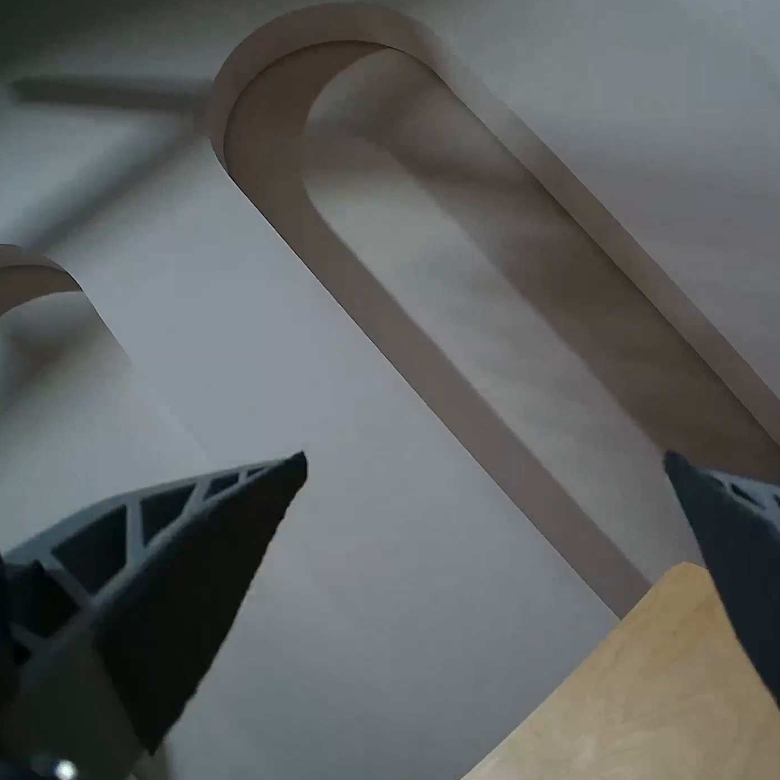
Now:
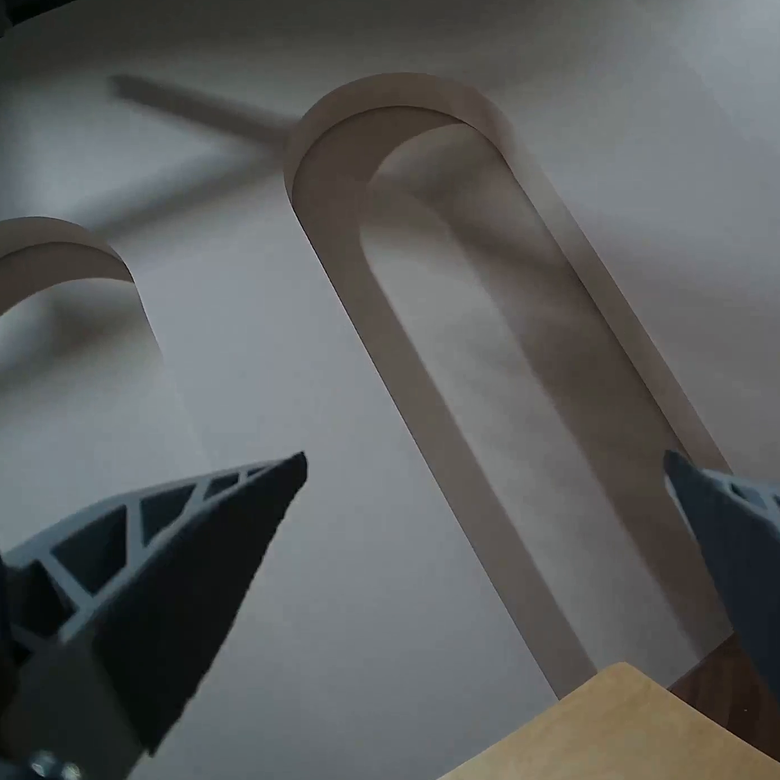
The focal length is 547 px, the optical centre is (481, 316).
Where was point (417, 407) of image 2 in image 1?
[406, 352]
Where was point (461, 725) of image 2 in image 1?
[519, 654]
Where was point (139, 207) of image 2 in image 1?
[68, 210]
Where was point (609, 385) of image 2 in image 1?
[595, 288]
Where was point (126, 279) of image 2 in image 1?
[74, 288]
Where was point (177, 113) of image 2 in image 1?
[85, 103]
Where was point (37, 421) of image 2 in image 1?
[23, 456]
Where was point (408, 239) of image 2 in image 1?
[358, 182]
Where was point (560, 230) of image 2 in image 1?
[514, 139]
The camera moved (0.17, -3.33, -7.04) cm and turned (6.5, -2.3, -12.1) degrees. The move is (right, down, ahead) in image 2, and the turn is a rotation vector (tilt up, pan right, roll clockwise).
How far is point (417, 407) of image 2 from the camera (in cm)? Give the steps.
In image 1: (406, 352)
Lens distortion: small
With the camera's turn undone = (406, 352) rotated by (-6.5, 2.3, 12.1) degrees = (415, 400)
Parallax in y = 400 - 407 = -7 px, too small to triangulate
Estimated depth ≈ 167.7 cm
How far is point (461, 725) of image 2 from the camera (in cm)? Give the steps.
In image 1: (519, 654)
Lens distortion: too large to triangulate
Estimated depth ≈ 125.4 cm
